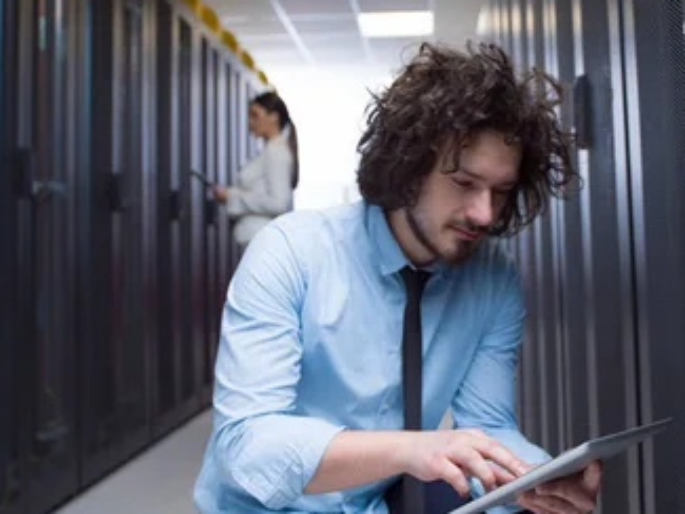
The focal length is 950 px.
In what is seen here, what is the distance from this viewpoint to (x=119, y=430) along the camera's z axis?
3.71m

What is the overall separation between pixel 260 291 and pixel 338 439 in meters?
0.24

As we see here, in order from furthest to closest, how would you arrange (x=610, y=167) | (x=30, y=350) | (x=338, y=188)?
(x=338, y=188)
(x=30, y=350)
(x=610, y=167)

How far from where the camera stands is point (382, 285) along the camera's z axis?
1.39 metres

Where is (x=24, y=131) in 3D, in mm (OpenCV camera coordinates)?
(-919, -367, 2840)

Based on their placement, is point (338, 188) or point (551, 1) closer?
point (551, 1)

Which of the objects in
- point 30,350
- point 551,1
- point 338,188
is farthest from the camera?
point 338,188

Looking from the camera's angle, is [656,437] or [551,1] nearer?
[656,437]

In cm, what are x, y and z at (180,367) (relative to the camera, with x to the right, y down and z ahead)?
(-77, 53, 468)

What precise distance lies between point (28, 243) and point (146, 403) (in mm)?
1327

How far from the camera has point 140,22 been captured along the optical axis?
393 centimetres

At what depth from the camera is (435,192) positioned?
1.31 m

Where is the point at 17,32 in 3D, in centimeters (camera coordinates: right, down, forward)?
(-92, -64, 276)

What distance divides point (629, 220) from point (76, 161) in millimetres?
2222

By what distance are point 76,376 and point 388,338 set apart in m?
2.07

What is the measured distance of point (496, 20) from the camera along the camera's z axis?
376 cm

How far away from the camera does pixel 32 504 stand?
112 inches

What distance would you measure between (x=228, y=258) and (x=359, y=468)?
15.7ft

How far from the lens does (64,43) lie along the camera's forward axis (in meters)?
3.07

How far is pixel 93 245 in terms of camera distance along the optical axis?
135 inches

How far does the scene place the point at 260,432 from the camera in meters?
1.16

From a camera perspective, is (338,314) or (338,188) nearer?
(338,314)

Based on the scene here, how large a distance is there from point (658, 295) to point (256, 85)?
5496 millimetres
